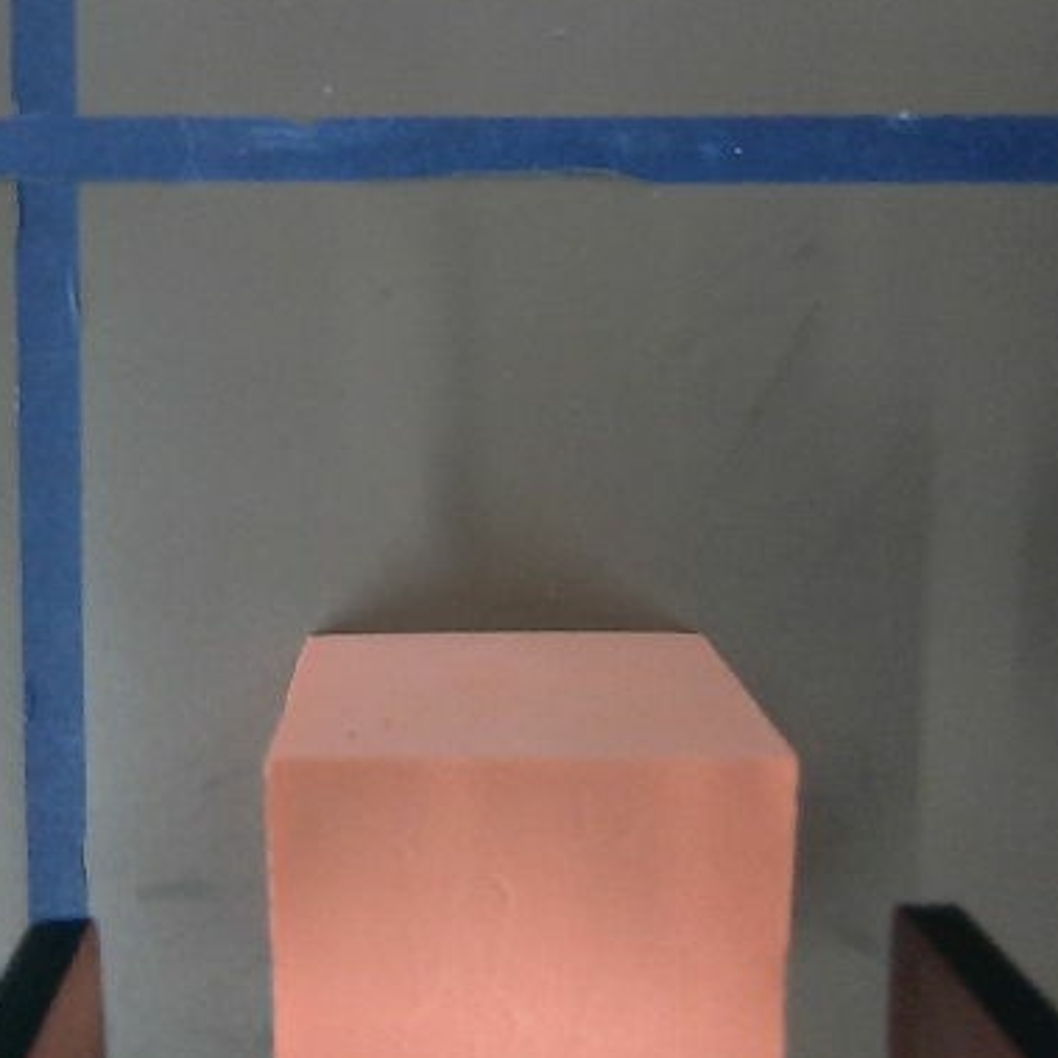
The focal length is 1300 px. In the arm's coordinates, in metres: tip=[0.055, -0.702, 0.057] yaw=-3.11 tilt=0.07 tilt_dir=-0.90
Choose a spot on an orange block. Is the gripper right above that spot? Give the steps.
Orange block: at (531, 833)
Going straight down, the gripper lands at: (487, 942)
Offset right in the image: about 0.005 m
Offset up in the image: about 0.017 m
Image right, in the arm's axes = (cos(yaw), sin(yaw)) = (cos(-3.11), sin(-3.11)) = (-1.000, -0.032)
Image up, in the arm's axes = (-sin(yaw), cos(yaw)) = (0.032, -1.000)
Move = offset right * image right + offset up * image up = 0.005 * (-1.000, -0.032) + 0.017 * (0.032, -1.000) = (-0.004, -0.017) m
Goal = tip + move = (0.055, -0.702) + (-0.004, -0.017) = (0.051, -0.719) m
Distance to move = sqrt((-0.004)^2 + (-0.017)^2) = 0.017 m
Lined up (within 0.02 m)? 0.017 < 0.02, so yes
